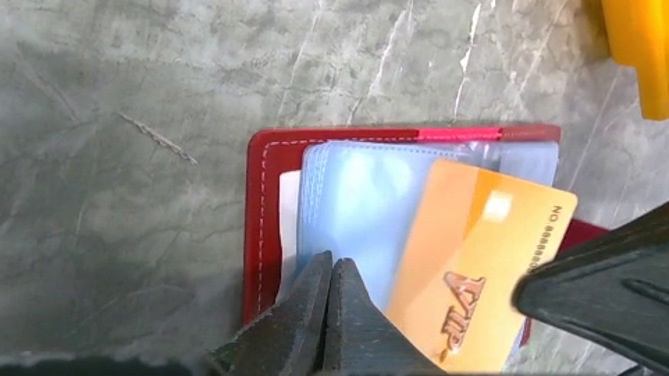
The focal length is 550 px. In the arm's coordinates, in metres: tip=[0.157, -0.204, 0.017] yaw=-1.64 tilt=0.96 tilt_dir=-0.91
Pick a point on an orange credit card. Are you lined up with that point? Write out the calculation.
Orange credit card: pixel (486, 227)
Where the gripper would land if lowered straight down: (308, 257)
Error right in the image ≈ 0.056 m
Error up in the image ≈ 0.001 m
Image right, in the arm's axes = (cos(yaw), sin(yaw)) = (cos(-1.64), sin(-1.64)) = (-0.069, -0.998)
Image up, in the arm's axes = (-sin(yaw), cos(yaw)) = (0.998, -0.069)
Move = error right * image right + error up * image up = 0.056 * (-0.069, -0.998) + 0.001 * (0.998, -0.069) = (-0.003, -0.056) m
Goal = tip + move = (0.157, -0.204) + (-0.003, -0.056) = (0.154, -0.260) m
Distance to move = sqrt((-0.003)^2 + (-0.056)^2) = 0.056 m
Lined up (within 0.02 m)? 0.056 >= 0.02, so no
